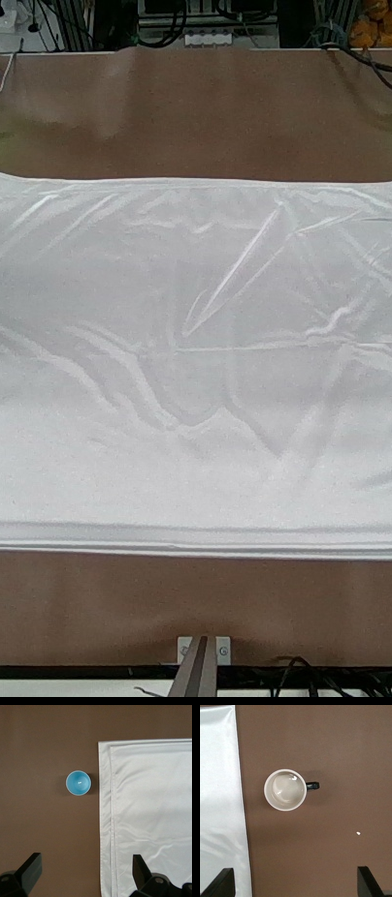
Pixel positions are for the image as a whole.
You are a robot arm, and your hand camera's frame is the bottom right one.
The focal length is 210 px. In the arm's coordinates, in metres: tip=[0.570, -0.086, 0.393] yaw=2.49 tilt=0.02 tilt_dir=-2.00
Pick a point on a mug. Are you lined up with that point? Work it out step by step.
Mug: pixel (285, 790)
Where the gripper would land: (305, 803)
Offset right in the image ≈ -0.053 m
Offset up in the image ≈ 0.038 m
Image right, in the arm's axes = (cos(yaw), sin(yaw)) = (cos(2.49), sin(2.49)) = (-0.795, 0.606)
Image up, in the arm's axes = (-sin(yaw), cos(yaw)) = (-0.606, -0.795)
Move = offset right × image right + offset up × image up = -0.053 × (-0.795, 0.606) + 0.038 × (-0.606, -0.795) = (0.019, -0.062) m
Target = tip + move = (0.570, -0.086) + (0.019, -0.062) = (0.589, -0.148) m
Length of the move = √(0.019² + (-0.062)²) = 0.065 m
Lined up (within 0.02 m)? 0.065 ≥ 0.02, so no
